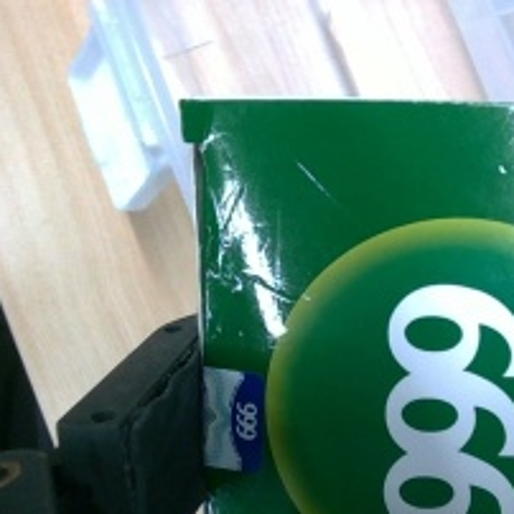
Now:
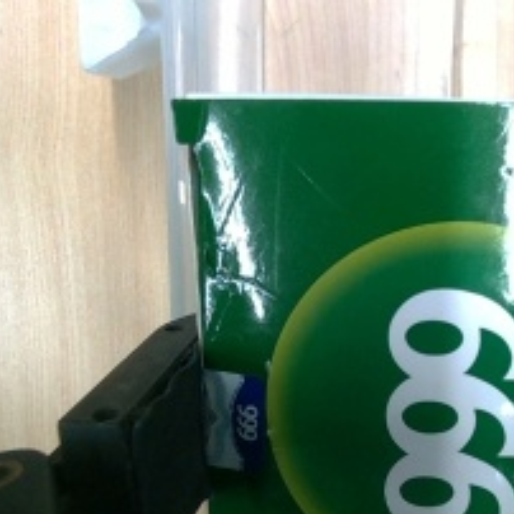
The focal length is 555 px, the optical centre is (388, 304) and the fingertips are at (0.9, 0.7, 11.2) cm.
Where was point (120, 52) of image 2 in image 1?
[144, 185]
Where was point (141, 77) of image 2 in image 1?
[158, 203]
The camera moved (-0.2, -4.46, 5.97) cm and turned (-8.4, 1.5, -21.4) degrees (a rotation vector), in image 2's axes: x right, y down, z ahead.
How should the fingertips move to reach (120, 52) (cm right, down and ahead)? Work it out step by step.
Match in image 1: (144, 185)
Lens distortion: small
Without the rotation = (144, 185) rotated by (8.4, -1.5, 21.4) degrees = (193, 5)
Shift in x = 193 - 120 = 73 px
Pixels from centre = 193 - 388 = -195 px
Depth = (focal length · move right - pixels from centre · move ahead) / shift = (555 · (-0.2) - (-195) · 5.97) / 73 = (-111 - (-1164.15)) / 73 = 1053.15 / 73 = 14.4 cm
Right of the camera = (x - centre x) · depth / focal length = (120 - 388) · 14.4 / 555 = -7.0 cm
Down from the camera = (y - centre y) · depth / focal length = (52 - 304) · 14.4 / 555 = -6.5 cm
From the fingertips = (right, down, depth) - fingertips = (-7.0, -6.5, 14.4) - (0.9, 0.7, 11.2) = (-7.9, -7.2, 3.2) cm
Would closing now pinch that exact spot? no
